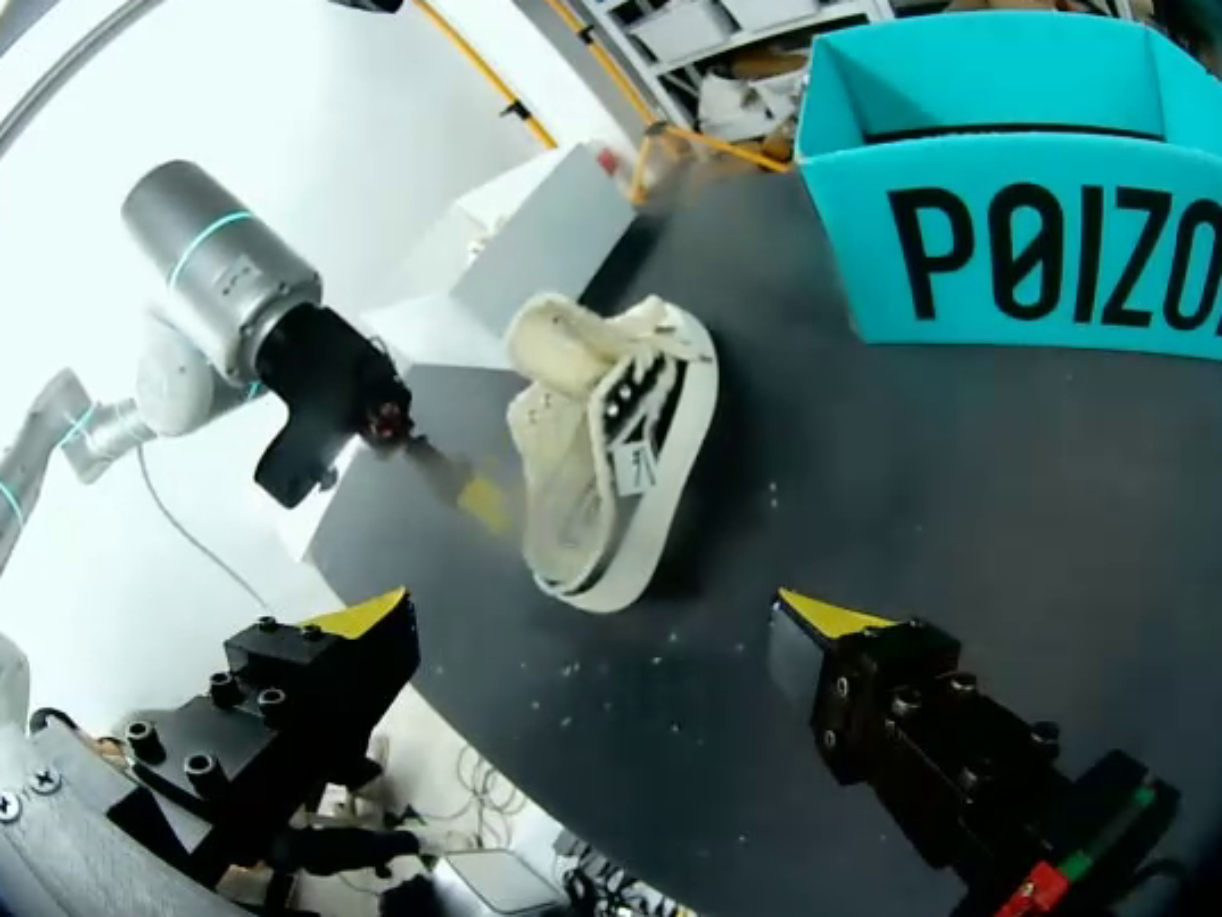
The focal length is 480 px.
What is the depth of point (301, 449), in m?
0.24
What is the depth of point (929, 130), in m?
0.33
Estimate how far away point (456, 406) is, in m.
0.64
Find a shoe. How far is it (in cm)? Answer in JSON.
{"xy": [604, 440], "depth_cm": 29.8}
